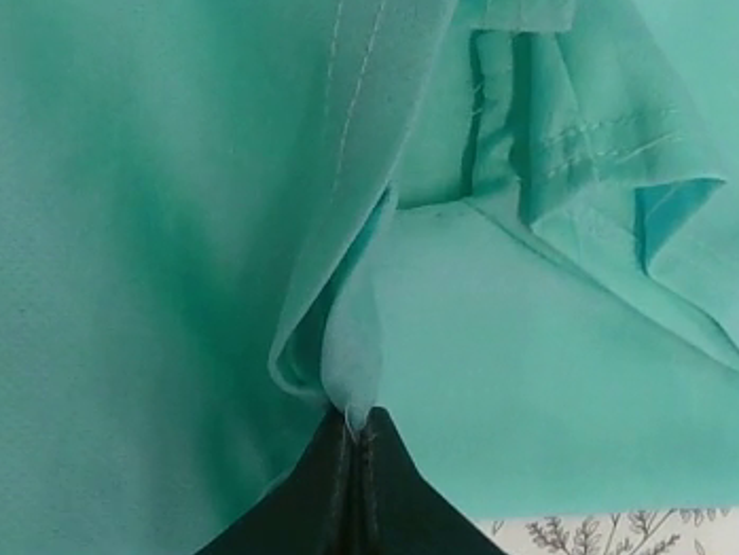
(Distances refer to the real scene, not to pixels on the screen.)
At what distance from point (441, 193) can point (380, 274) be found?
0.97 inches

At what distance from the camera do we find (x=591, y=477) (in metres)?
0.238

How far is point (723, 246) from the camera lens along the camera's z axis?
225 mm

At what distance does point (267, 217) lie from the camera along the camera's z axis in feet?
0.579

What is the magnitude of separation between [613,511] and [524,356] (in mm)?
64

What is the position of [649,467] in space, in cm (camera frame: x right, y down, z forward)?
(8.3, 5.6, 24.4)

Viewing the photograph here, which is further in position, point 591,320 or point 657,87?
point 591,320

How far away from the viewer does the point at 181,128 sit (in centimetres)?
17.2

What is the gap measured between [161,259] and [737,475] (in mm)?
191

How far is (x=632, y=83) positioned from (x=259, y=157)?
84 mm

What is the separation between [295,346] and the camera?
0.521 ft

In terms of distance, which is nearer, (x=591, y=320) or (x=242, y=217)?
(x=242, y=217)

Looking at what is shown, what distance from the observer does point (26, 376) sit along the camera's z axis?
168mm

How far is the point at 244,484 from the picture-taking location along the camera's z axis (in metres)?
0.181

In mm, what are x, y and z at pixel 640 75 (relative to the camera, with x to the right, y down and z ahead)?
(60, -45, 187)

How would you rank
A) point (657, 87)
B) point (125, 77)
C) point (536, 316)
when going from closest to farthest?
point (125, 77)
point (657, 87)
point (536, 316)

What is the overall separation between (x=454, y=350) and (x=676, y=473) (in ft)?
0.289

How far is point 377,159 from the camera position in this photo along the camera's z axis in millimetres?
148

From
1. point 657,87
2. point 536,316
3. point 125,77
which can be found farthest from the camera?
point 536,316

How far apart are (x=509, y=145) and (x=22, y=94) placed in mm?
107

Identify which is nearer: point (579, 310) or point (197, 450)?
point (197, 450)

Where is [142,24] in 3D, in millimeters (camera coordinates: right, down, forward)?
(-45, -50, 166)

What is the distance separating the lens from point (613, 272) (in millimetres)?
218
